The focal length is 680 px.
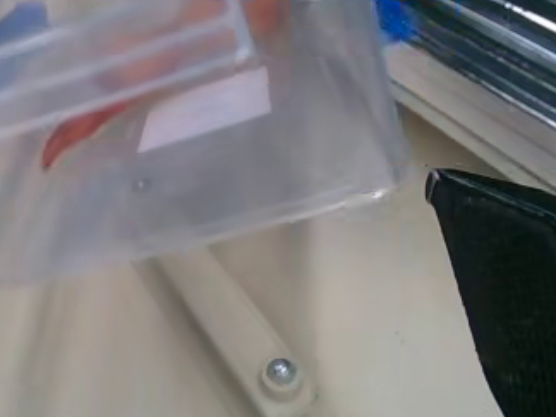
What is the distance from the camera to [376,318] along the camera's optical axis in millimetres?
261

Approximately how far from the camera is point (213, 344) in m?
0.260

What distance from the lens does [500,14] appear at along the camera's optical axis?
310mm

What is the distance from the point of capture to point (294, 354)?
0.846 feet

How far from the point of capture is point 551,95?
0.924 ft

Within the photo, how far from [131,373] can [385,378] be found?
91 millimetres

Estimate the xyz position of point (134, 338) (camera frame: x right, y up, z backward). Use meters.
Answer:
(-0.056, -0.050, -0.263)

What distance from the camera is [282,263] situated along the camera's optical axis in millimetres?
278

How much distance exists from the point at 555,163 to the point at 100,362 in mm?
187

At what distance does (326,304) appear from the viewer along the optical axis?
0.875 ft

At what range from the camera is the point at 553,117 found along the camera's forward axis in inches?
10.52

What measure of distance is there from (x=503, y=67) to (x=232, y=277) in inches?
5.73

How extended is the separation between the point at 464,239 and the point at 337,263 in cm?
17.5

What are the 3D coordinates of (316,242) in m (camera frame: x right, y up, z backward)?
(0.015, -0.013, -0.281)

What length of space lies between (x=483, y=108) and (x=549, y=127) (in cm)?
3.2

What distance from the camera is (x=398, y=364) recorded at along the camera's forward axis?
25.0cm

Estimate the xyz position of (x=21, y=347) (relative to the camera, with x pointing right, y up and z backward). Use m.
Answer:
(-0.101, -0.056, -0.263)
